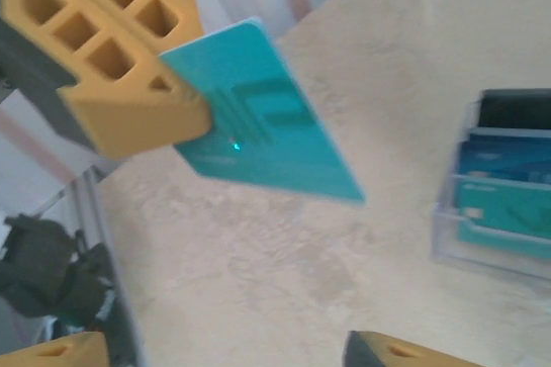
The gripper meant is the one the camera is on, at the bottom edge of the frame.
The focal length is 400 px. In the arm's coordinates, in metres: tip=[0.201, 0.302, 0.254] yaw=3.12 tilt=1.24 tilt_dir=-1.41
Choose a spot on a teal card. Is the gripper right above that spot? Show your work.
Teal card: pixel (263, 118)
Going straight down, the gripper lands: below the image
Error right in the image: about 0.022 m
Error up in the image: about 0.048 m
Image right, in the arm's axes = (cos(yaw), sin(yaw)) = (cos(3.12), sin(3.12)) = (-1.000, 0.022)
Image up, in the arm's axes = (-sin(yaw), cos(yaw)) = (-0.022, -1.000)
Move = error right * image right + error up * image up = 0.022 * (-1.000, 0.022) + 0.048 * (-0.022, -1.000) = (-0.023, -0.048) m
New position = tip + move = (0.201, 0.302) + (-0.023, -0.048) = (0.178, 0.254) m
Distance to move = sqrt((-0.023)^2 + (-0.048)^2) = 0.053 m
Lined up (within 0.02 m)? 0.053 >= 0.02, so no
